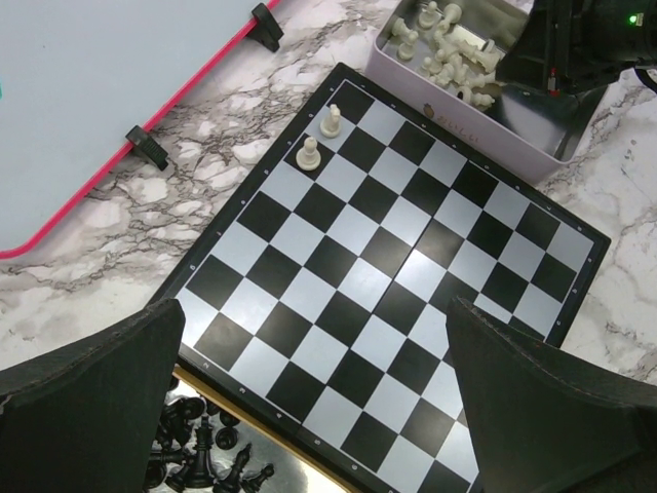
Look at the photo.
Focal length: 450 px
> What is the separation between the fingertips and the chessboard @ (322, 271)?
19.6 cm
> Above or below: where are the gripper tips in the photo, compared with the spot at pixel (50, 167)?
below
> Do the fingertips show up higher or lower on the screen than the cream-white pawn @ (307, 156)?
lower
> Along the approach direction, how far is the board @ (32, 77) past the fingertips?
19.2 cm
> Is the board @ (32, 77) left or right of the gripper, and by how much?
18.9 cm left
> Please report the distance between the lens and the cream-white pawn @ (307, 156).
35.2 cm
